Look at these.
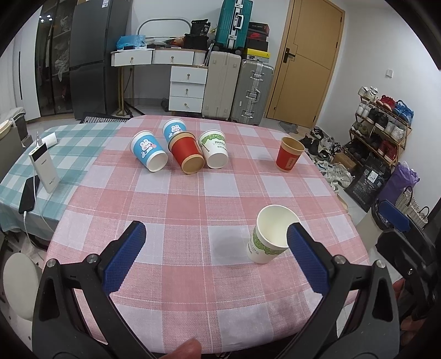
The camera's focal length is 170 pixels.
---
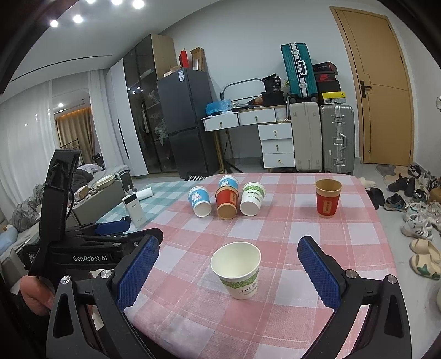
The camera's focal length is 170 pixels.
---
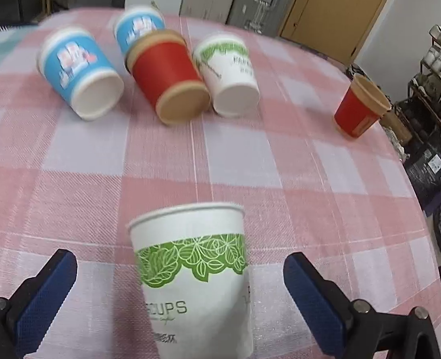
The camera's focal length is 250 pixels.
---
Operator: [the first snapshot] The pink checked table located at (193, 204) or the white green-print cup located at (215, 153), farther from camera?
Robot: The white green-print cup lies farther out.
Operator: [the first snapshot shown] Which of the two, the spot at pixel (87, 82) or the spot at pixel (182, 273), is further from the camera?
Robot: the spot at pixel (87, 82)
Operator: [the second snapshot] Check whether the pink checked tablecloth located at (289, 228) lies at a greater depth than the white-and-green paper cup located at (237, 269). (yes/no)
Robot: Yes.
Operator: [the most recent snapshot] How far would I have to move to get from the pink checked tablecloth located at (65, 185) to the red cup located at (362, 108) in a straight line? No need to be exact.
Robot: I'd say 15 in.
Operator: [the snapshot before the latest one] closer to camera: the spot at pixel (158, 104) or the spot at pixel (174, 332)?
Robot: It's the spot at pixel (174, 332).
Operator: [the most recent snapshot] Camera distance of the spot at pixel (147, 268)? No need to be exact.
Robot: It's 5 in away.
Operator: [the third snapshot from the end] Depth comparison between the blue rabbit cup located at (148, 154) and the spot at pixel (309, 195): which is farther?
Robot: The spot at pixel (309, 195) is further.
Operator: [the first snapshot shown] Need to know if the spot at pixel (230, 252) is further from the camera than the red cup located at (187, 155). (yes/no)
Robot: No.
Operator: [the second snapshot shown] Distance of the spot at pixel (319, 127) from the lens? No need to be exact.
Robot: 56 in or so.
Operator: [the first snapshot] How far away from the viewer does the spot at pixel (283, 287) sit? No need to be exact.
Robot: 9 in or so.
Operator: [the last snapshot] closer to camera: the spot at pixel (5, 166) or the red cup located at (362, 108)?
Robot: The spot at pixel (5, 166), I think.
